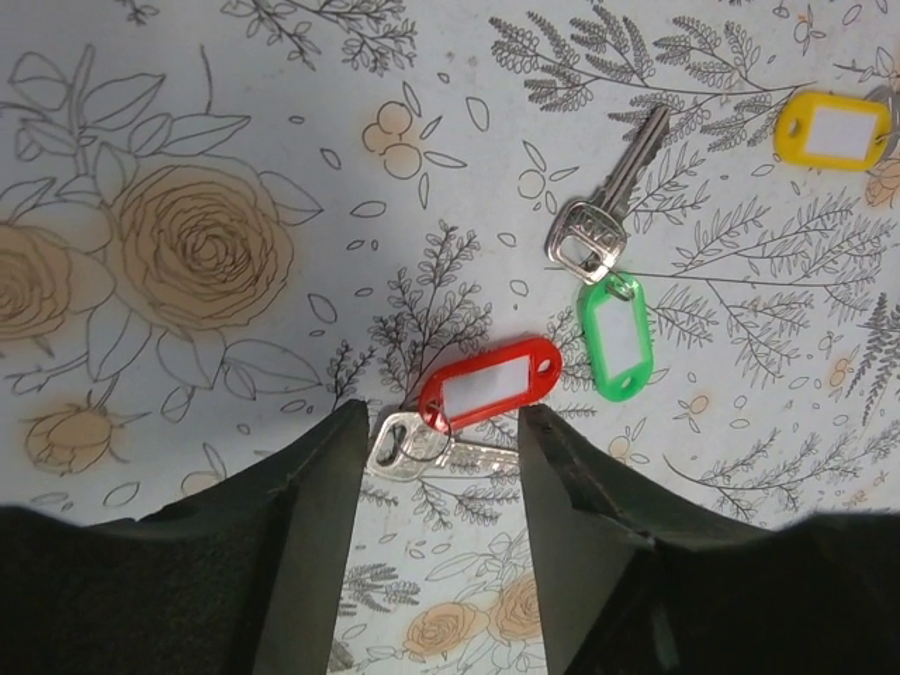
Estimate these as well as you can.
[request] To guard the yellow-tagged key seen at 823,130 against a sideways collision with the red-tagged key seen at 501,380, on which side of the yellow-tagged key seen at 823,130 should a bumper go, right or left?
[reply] left
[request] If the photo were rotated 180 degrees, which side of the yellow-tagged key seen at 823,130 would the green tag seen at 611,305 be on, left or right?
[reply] right
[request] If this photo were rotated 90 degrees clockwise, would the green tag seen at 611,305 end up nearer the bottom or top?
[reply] bottom
